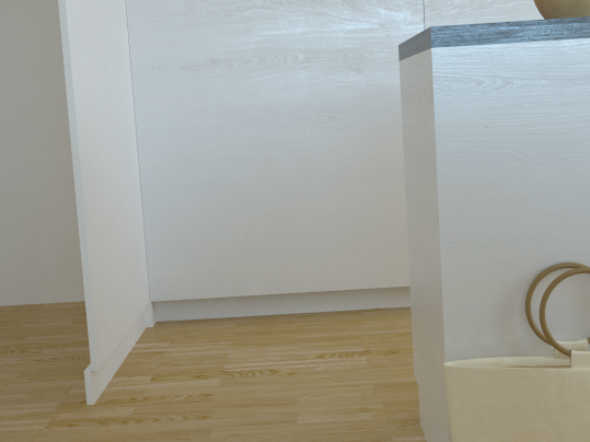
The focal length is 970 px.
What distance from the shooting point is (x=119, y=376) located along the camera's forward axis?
10.0ft

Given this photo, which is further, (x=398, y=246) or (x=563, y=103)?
(x=398, y=246)

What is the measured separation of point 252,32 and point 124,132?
2.04 ft

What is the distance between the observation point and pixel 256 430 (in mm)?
2472

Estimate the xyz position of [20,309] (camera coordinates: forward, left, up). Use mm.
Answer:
(4250, 1205, -387)

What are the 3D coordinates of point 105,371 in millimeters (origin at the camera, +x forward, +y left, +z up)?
(2962, 579, -460)

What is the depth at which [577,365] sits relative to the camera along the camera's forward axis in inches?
69.1

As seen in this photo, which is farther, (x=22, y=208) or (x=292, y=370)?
(x=22, y=208)

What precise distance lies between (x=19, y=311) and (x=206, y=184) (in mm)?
1145

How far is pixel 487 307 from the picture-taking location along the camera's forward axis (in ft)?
6.19

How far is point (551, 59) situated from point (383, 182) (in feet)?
6.06

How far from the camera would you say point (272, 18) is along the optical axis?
141 inches

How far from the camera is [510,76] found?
183cm

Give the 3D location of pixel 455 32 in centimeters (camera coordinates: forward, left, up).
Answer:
(182, -30, 36)

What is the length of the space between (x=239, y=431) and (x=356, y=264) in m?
1.34

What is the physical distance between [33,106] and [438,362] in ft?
9.08

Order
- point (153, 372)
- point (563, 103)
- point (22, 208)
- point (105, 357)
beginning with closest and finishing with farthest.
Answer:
point (563, 103)
point (105, 357)
point (153, 372)
point (22, 208)

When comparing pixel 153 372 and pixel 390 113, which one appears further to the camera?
pixel 390 113

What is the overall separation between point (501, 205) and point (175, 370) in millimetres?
1542

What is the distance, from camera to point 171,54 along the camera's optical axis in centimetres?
361

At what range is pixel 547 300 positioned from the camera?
188 cm

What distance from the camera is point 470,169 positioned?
185 centimetres

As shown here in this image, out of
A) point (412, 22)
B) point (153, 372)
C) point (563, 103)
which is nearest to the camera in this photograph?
point (563, 103)
